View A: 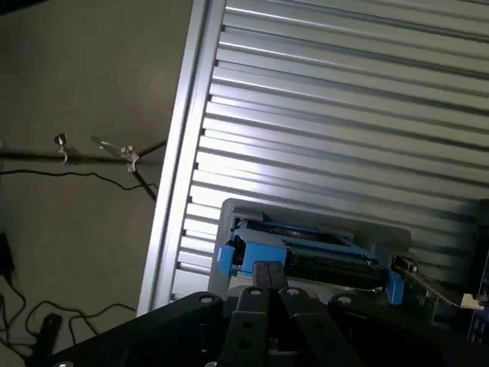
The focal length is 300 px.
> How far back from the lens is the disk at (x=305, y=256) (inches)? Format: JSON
{"value_in": 7.6}
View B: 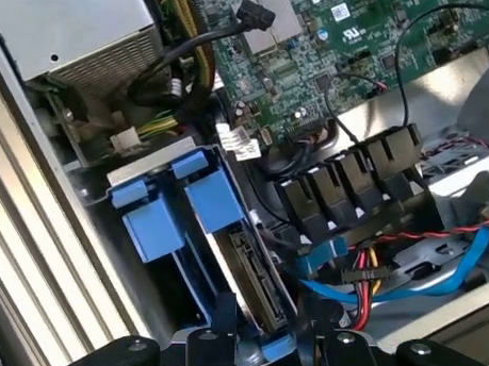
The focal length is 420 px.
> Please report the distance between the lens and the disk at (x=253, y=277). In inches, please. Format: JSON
{"value_in": 8.6}
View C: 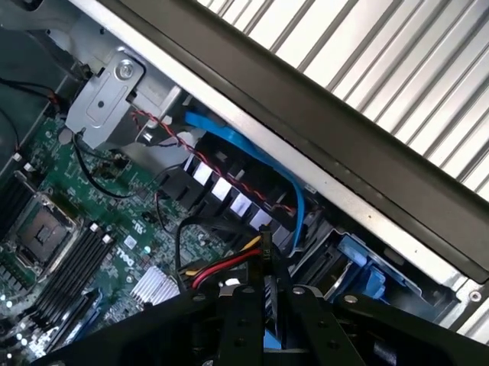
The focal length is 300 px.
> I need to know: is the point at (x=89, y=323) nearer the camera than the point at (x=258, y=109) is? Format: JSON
{"value": false}
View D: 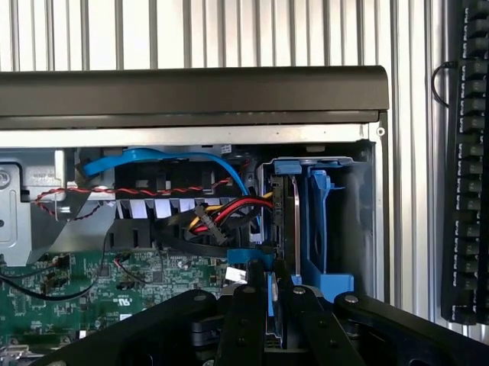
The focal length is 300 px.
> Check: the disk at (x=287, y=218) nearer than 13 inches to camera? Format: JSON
{"value": true}
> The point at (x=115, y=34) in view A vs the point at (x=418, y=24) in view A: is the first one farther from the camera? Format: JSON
{"value": true}
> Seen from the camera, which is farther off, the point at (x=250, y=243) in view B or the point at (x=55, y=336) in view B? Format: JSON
{"value": "point at (x=55, y=336) in view B"}
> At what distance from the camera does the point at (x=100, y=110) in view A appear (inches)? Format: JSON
{"value_in": 49.7}
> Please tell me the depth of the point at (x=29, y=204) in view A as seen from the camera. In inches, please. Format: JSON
{"value_in": 50.9}
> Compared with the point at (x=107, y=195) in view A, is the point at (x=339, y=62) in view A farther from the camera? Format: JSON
{"value": false}
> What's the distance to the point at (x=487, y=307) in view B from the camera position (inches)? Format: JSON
{"value_in": 8.5}
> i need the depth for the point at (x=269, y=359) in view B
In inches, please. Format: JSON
{"value_in": 8.4}
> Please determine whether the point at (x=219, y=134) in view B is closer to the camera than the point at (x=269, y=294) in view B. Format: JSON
{"value": false}
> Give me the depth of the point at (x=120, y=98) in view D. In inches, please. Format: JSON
{"value_in": 7.0}
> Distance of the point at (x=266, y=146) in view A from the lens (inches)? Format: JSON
{"value_in": 13.6}
